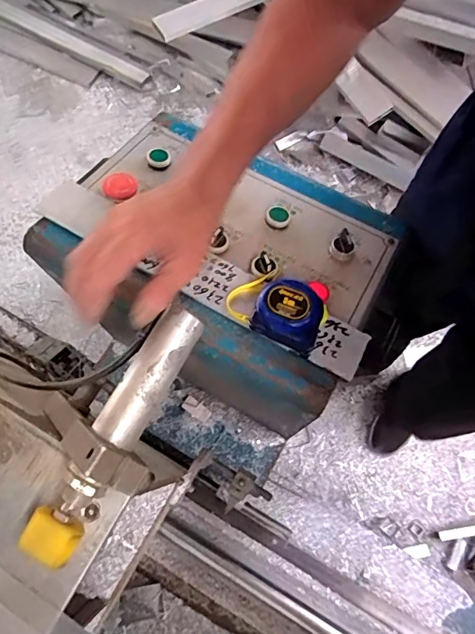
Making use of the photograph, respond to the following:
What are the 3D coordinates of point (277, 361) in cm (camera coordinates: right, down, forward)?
(4.0, 4.4, 46.2)

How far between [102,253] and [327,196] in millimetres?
342

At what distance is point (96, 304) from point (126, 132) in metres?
1.417

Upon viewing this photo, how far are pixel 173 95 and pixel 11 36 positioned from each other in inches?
25.67

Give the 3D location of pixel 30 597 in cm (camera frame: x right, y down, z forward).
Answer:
(-15.7, 21.2, 35.2)

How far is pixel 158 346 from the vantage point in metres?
0.374

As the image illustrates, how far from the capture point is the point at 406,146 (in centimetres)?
138.8

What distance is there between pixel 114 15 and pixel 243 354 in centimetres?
168.9

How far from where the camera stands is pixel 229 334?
469 millimetres

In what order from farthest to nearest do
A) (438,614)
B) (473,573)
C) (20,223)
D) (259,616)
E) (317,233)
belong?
(20,223)
(473,573)
(438,614)
(259,616)
(317,233)

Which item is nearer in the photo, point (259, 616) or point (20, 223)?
point (259, 616)

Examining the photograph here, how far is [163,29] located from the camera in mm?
1316

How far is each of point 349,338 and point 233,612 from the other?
1.587ft

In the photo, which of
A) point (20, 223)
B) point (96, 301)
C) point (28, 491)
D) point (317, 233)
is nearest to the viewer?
point (96, 301)

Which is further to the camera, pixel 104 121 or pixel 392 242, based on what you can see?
pixel 104 121

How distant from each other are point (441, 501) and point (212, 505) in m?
0.739

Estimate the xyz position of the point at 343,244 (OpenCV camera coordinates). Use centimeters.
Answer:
(12.0, -8.2, 52.6)

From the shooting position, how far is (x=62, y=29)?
167.4cm

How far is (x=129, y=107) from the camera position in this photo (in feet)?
5.270

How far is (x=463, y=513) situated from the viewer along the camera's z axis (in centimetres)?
117.0

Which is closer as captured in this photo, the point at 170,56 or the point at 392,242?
the point at 392,242

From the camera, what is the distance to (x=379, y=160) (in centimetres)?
142.5

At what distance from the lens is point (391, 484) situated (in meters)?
1.221
